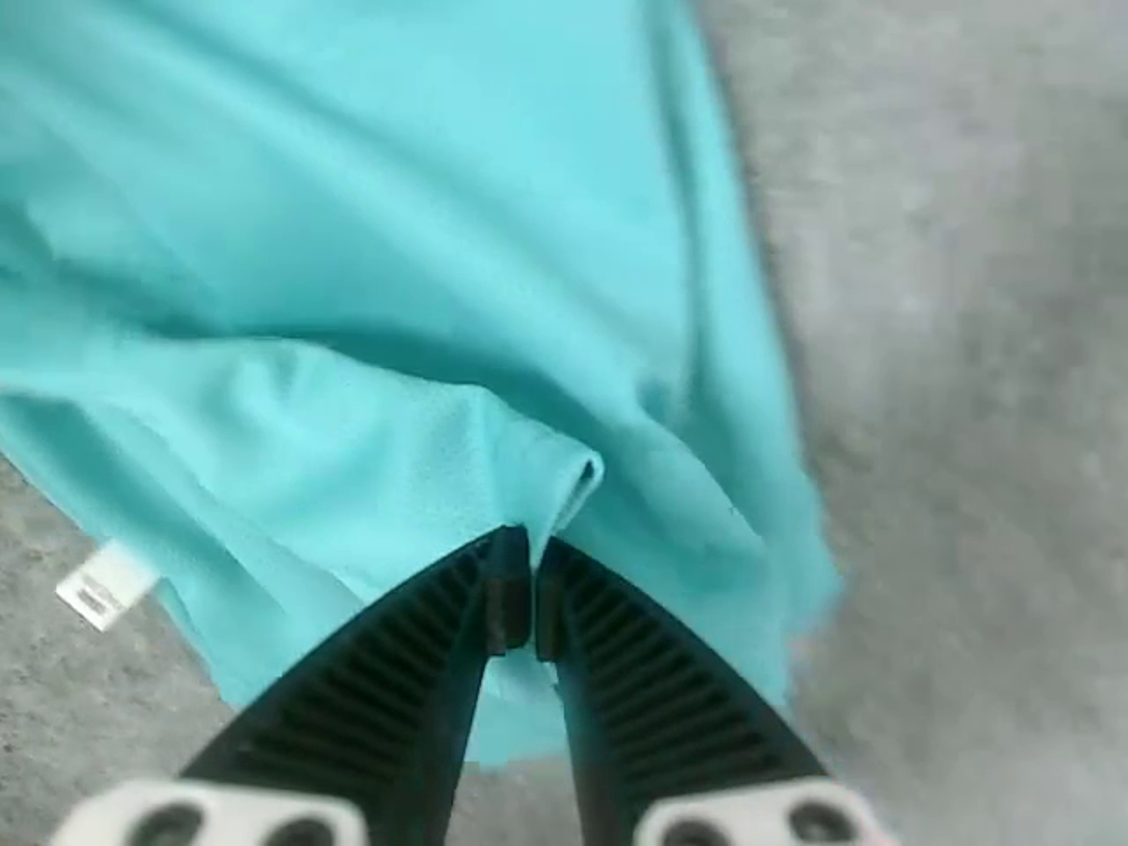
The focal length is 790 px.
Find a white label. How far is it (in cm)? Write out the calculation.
Location: (97, 591)
Edge pixels: (85, 562), (130, 607)
Span in pixels = √((130 − 85)² + (607 − 562)²) = 64 px
True span ≈ 1.5 cm
Distance from the camera = focal length × true span ÷ span in pixels = 790 × 1.5 ÷ 64 = 18.5 cm
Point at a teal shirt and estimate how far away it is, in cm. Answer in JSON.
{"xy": [353, 265], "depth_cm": 15.1}
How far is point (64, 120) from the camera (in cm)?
14.5
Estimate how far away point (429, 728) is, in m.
0.088
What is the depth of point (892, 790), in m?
0.226
